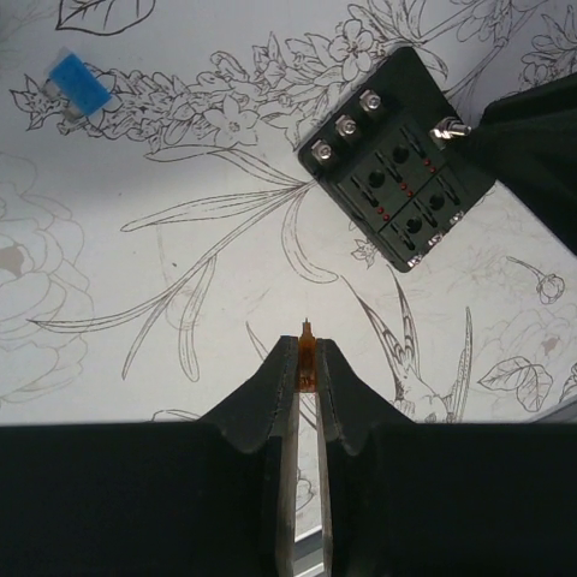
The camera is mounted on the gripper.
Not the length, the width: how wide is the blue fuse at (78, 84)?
1.3 cm.
